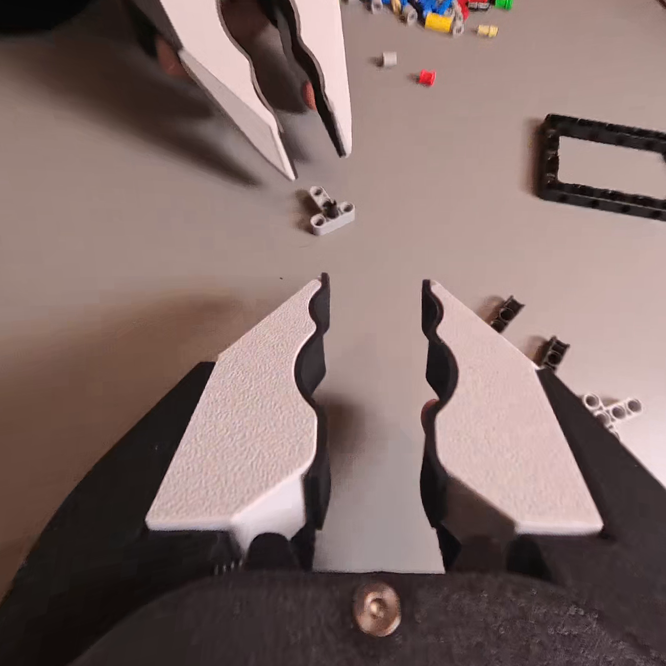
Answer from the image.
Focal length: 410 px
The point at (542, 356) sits 172 mm from the camera.
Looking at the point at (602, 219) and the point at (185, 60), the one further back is the point at (602, 219).
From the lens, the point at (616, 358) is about 175 mm away.
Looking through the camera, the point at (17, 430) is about 183 mm away.
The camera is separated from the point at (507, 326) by 184 mm.
